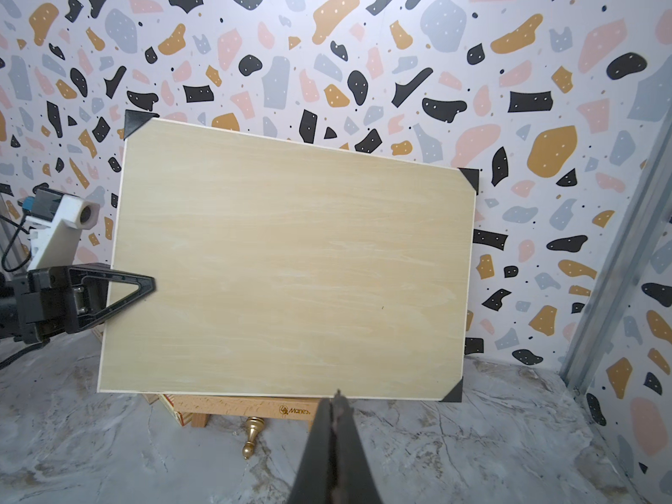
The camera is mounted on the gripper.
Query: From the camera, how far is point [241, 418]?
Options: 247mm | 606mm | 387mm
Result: 387mm
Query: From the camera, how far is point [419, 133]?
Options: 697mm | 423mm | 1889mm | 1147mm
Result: 423mm
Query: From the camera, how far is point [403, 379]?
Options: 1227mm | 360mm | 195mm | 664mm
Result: 360mm
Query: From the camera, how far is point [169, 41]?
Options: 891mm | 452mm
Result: 452mm
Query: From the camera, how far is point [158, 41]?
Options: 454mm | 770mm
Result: 454mm
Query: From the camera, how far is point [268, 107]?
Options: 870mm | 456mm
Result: 456mm
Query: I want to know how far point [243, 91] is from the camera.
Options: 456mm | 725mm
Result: 456mm
